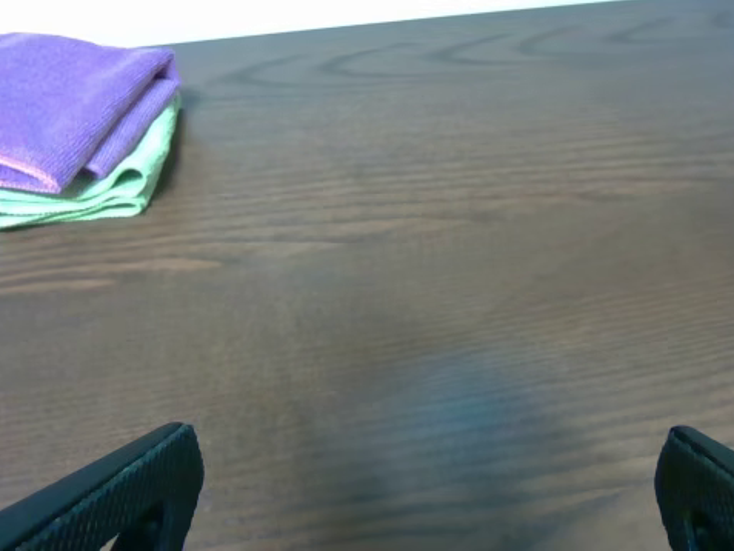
left or right of the jaws: the purple cloth seen at [50, 102]
Left.

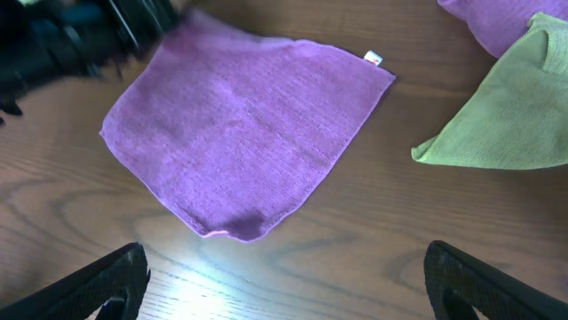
left or right of the jaws: the green cloth seen at [506, 132]
Right.

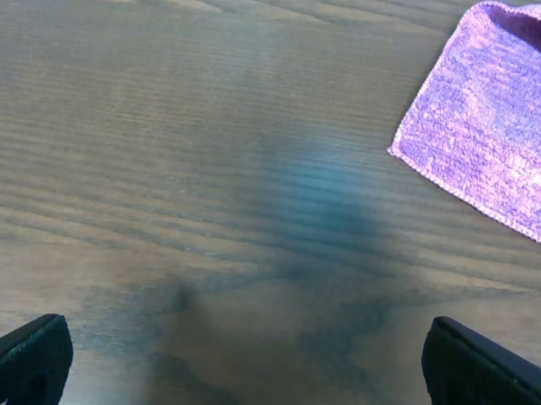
left or right of the jaws: the purple cloth seen at [509, 132]
Right.

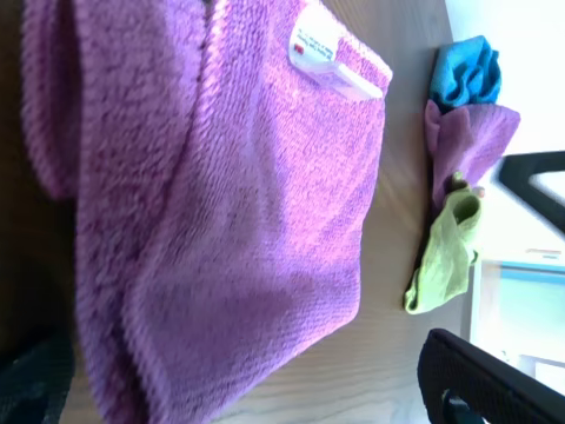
left or right of the jaws: the green cloth seen at [439, 284]
Right.

